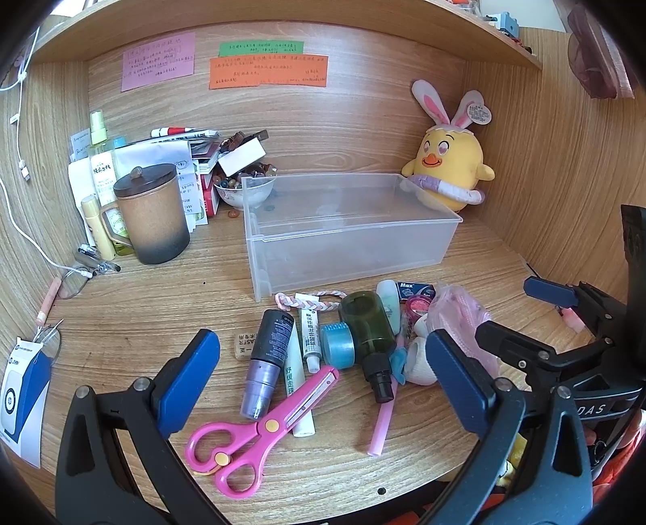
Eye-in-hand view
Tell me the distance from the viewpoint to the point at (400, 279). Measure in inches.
11.6 inches.
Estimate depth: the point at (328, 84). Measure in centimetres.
37.1 centimetres.
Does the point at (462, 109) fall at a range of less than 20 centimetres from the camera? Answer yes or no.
No.
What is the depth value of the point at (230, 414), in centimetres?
15.4 centimetres.
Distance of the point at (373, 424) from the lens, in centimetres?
15.7 centimetres.
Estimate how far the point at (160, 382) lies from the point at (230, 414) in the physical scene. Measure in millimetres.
117 millimetres.
